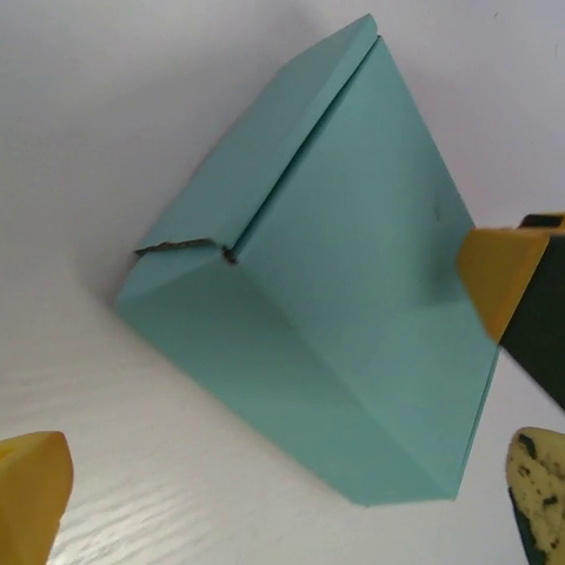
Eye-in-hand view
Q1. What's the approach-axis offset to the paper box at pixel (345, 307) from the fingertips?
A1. Depth-wise, along the approach, the paper box at pixel (345, 307) lies in front of the fingers by 47 millimeters.

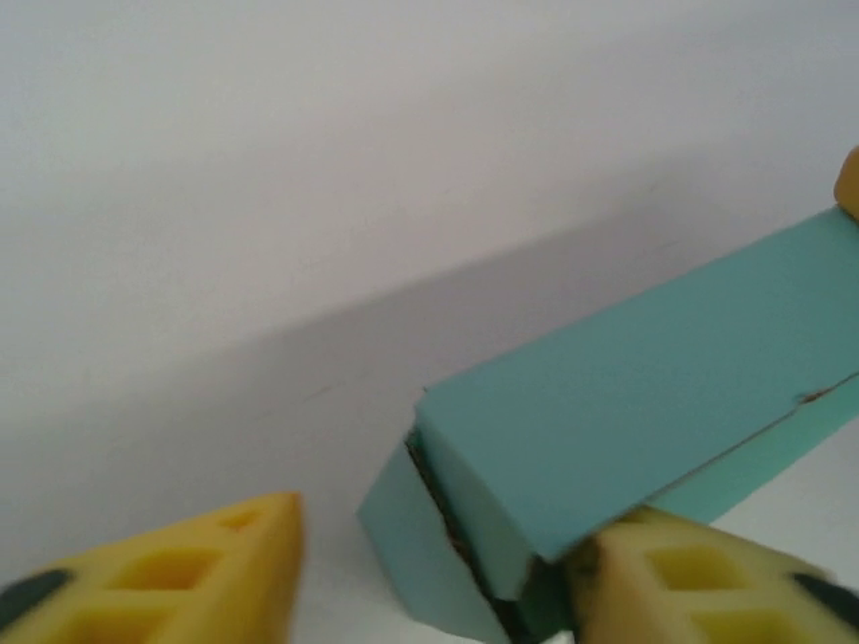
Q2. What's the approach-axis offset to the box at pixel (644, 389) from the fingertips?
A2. Depth-wise, along the approach, the box at pixel (644, 389) lies in front of the fingers by 11 millimeters.

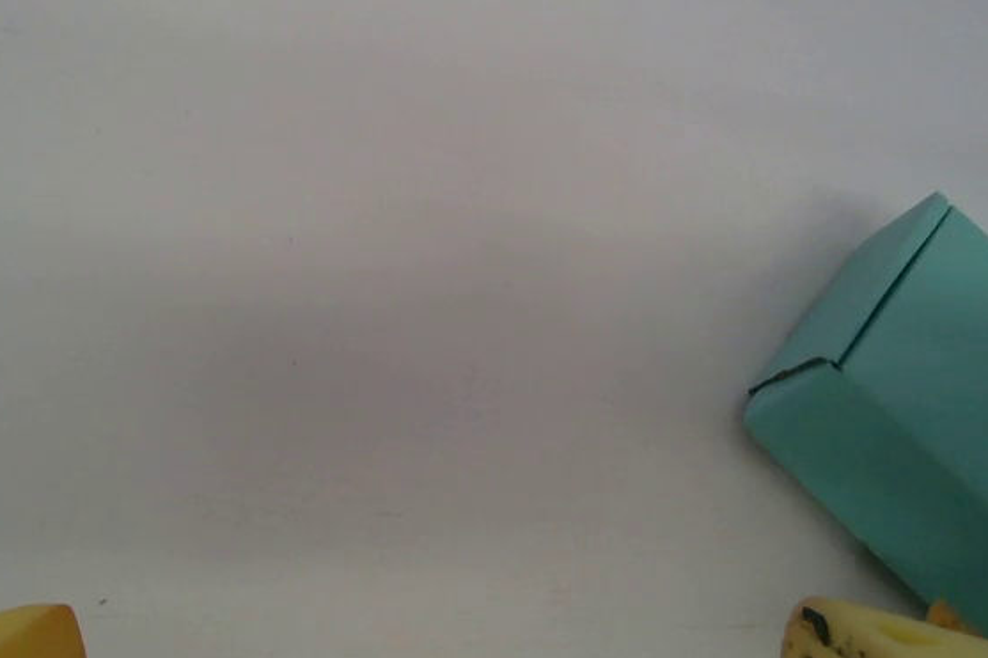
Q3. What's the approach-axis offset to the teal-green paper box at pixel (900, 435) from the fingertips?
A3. Depth-wise, along the approach, the teal-green paper box at pixel (900, 435) lies in front of the fingers by 122 millimeters.

